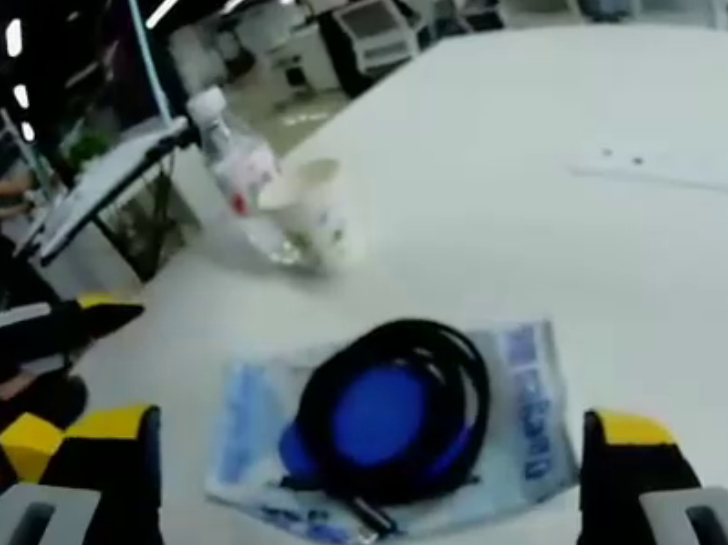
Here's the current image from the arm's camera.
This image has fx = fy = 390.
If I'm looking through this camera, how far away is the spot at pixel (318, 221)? 11.5 in.
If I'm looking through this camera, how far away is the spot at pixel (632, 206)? 9.7 in.
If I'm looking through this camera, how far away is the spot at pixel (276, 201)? 12.4 in.
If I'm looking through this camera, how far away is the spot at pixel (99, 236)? 56.2 in.
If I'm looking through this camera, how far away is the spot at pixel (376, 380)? 8.8 in.
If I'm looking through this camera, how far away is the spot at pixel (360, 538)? 6.4 in.
